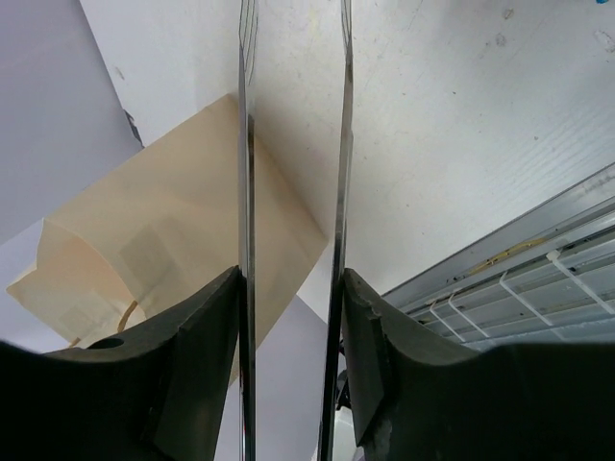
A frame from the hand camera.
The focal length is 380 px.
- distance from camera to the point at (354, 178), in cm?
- 42.4 centimetres
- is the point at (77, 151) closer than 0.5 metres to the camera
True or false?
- False
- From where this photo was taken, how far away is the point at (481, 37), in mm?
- 230 millimetres
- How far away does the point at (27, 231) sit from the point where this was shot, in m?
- 0.911 metres
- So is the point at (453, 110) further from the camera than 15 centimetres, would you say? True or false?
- True
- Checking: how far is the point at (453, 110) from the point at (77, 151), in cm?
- 87.9 centimetres
